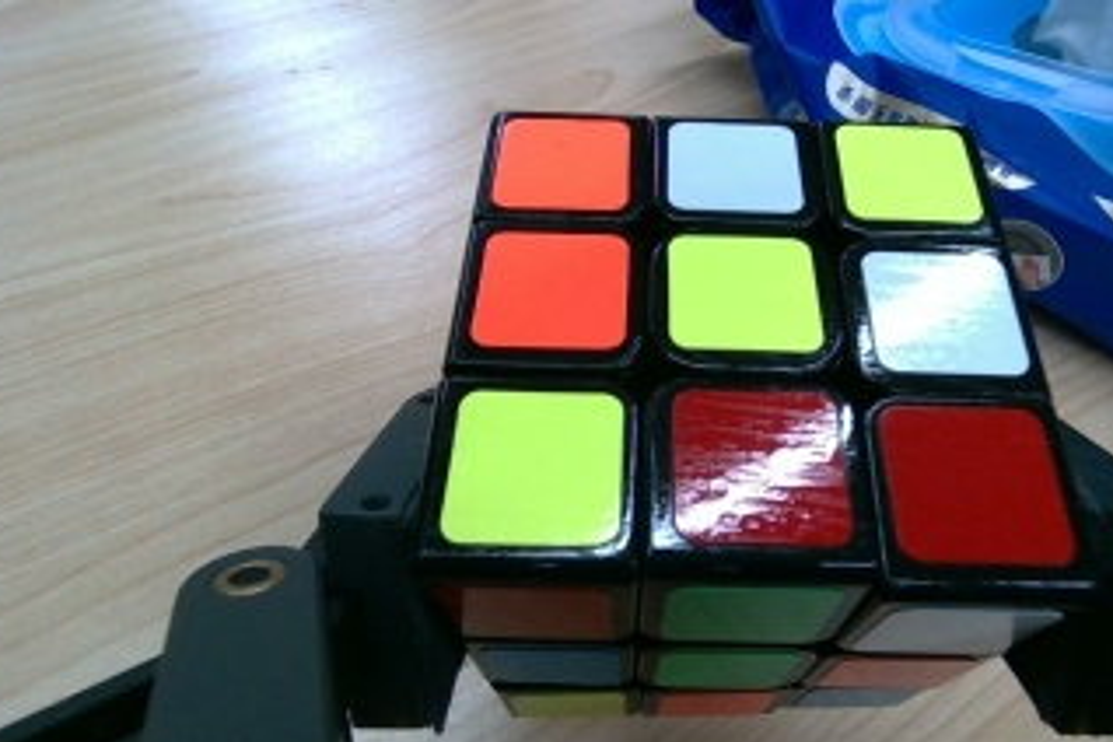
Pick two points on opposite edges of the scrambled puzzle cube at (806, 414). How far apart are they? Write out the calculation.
Actual size ≈ 5.9 cm
Opposite edges: (439, 414), (1051, 414)
Apparent size = 1051 - 439 = 612 px
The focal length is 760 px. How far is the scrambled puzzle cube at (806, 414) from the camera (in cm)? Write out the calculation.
Depth = focal length × actual size / apparent size = 760 × 5.9 / 612 = 7.3 cm
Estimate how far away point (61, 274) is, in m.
0.186
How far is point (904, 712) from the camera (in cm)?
14.2
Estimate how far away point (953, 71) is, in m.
0.198
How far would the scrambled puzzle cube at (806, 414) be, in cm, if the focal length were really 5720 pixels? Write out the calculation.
Depth = focal length × actual size / apparent size = 5720 × 5.9 / 612 = 55.1 cm
